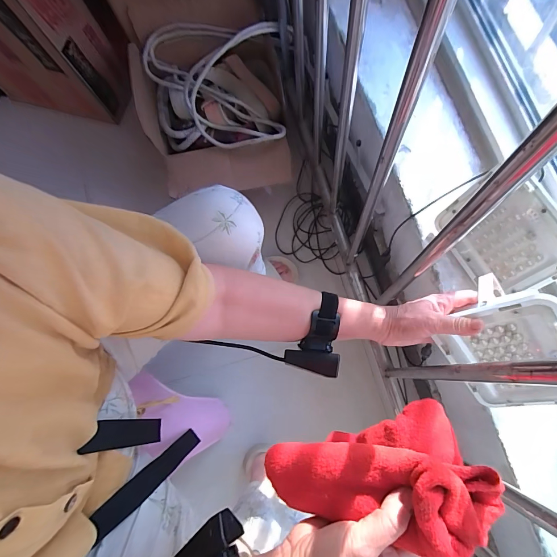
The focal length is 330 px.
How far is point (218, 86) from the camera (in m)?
0.700
